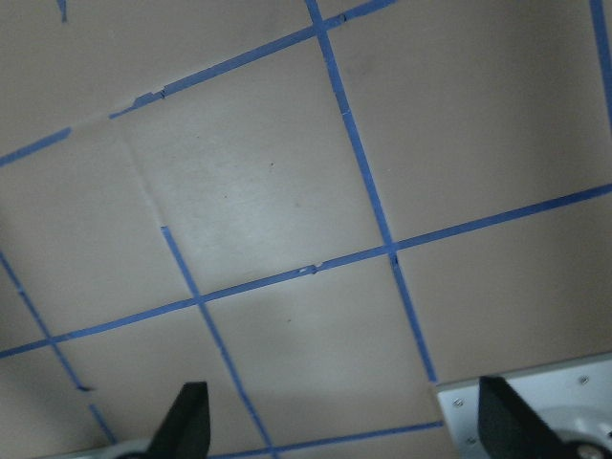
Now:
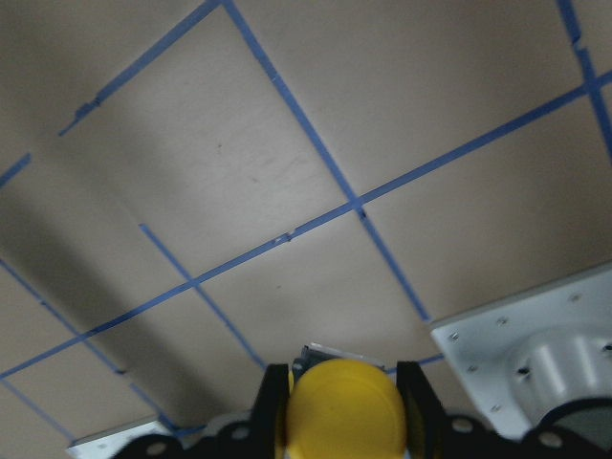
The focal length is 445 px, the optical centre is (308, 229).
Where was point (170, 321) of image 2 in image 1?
[159, 339]
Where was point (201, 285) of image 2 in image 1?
[207, 304]
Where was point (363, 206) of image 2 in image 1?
[397, 252]
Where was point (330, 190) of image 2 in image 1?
[368, 230]
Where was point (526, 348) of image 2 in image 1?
hidden
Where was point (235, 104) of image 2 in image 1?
[301, 127]
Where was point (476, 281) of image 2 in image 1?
[489, 349]
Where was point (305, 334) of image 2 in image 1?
[301, 378]
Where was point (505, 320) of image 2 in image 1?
hidden
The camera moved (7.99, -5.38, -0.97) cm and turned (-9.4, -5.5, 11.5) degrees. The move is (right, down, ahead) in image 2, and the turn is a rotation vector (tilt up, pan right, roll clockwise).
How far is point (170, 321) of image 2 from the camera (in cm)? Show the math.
Match in image 1: (159, 339)
Lens distortion: small
With the camera's turn undone = (159, 339) rotated by (9.4, 5.5, -11.5) degrees = (225, 284)
Parallax in x = 225 - 170 = 55 px
Pixels from centre = 225 - 308 = -83 px
Depth = (focal length · move right - pixels from centre · move ahead) / parallax = (445 · 7.99 - (-83) · (-0.97)) / 55 = (3555.55 - 80.51) / 55 = 3475.04 / 55 = 63.2 cm
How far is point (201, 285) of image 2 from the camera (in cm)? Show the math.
Match in image 1: (207, 304)
Lens distortion: small
With the camera's turn undone = (207, 304) rotated by (9.4, 5.5, -11.5) degrees = (261, 244)
Parallax in x = 261 - 201 = 60 px
Pixels from centre = 261 - 308 = -47 px
Depth = (focal length · move right - pixels from centre · move ahead) / parallax = (445 · 7.99 - (-47) · (-0.97)) / 60 = (3555.55 - 45.59) / 60 = 3509.96 / 60 = 58.5 cm
